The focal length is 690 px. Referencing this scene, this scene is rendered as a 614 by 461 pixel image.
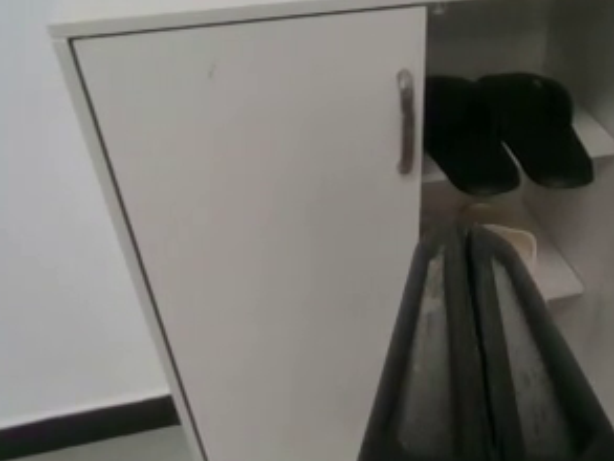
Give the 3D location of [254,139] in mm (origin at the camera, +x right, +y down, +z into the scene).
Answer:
(-34, -62, 485)

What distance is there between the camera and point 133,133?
0.463 m

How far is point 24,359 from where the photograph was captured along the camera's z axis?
0.920 m

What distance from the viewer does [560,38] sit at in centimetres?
72.5

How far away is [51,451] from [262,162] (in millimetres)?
719

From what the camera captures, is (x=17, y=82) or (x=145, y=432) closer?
(x=17, y=82)

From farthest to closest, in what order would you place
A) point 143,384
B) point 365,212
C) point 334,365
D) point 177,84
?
point 143,384, point 334,365, point 365,212, point 177,84

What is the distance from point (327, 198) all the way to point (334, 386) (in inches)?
8.82

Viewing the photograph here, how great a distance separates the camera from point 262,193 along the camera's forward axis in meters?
0.512

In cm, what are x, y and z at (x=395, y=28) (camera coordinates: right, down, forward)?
(5.9, -13.2, 45.6)

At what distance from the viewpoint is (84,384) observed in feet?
3.179

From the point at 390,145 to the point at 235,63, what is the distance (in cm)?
12.8

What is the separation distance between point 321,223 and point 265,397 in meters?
0.204

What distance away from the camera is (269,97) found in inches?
18.42

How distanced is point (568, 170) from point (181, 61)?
345 millimetres

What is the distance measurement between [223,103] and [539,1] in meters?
0.435

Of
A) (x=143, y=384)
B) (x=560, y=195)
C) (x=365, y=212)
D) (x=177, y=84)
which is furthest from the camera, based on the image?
(x=143, y=384)

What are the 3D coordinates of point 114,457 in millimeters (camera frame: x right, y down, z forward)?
(-270, 324, 1005)

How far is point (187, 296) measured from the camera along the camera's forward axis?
0.554m

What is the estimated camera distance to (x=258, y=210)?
52.0 centimetres

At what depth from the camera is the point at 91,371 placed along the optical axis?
0.956 meters

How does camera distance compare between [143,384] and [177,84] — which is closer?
[177,84]
